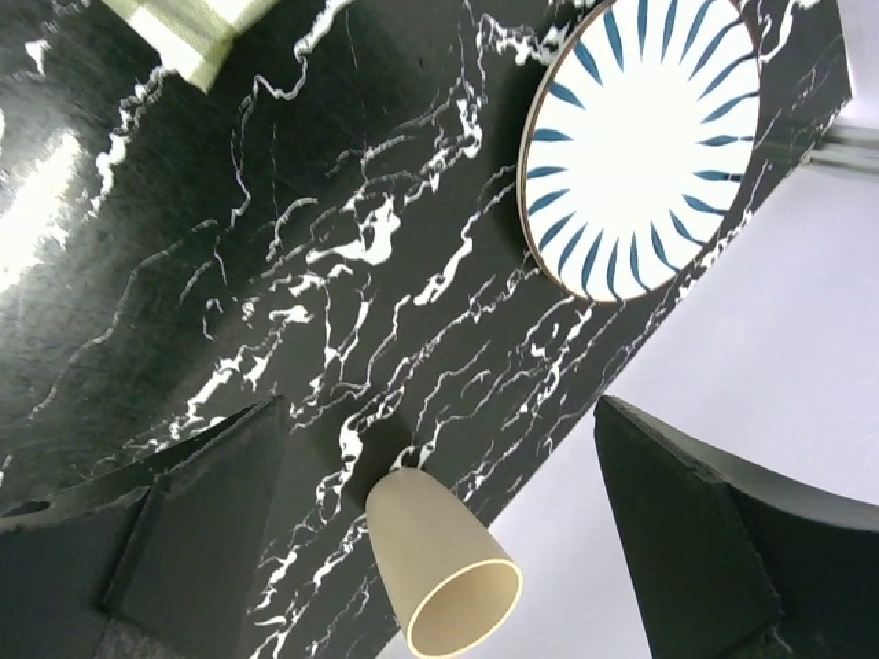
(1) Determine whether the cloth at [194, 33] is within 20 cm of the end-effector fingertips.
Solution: Yes.
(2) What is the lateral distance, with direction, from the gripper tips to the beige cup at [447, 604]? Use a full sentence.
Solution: For the fingers to line up with the beige cup at [447, 604], the hand should shift 0.3 cm to the right.
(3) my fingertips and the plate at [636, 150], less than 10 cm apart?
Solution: No.
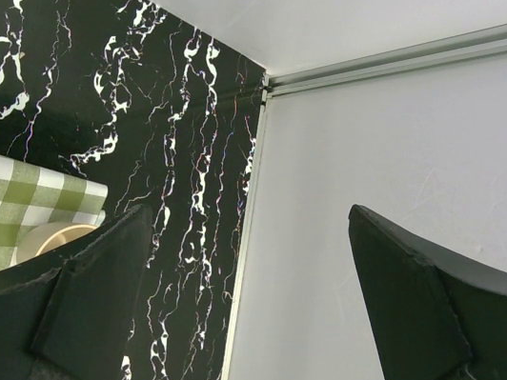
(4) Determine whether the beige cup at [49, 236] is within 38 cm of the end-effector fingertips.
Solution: Yes.
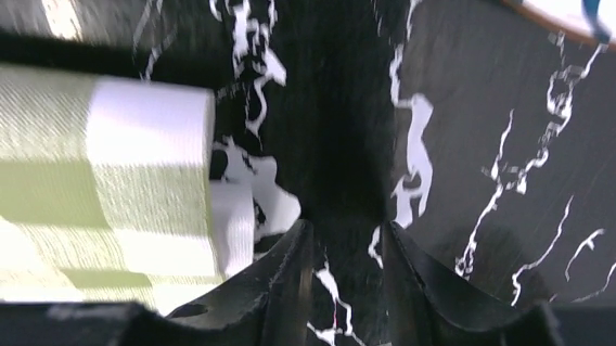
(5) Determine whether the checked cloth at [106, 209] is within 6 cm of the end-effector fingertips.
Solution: No.
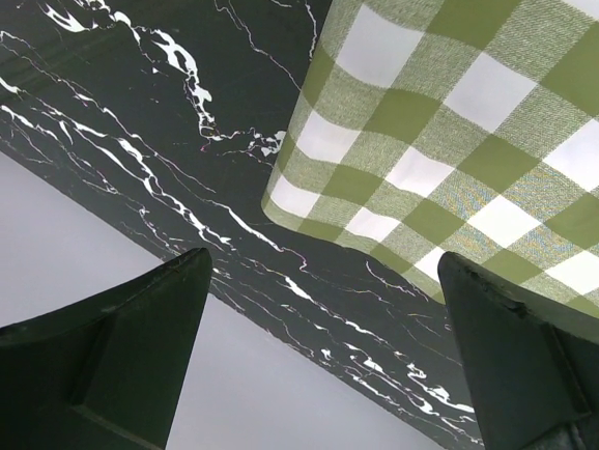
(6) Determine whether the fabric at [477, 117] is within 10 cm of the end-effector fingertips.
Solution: Yes.
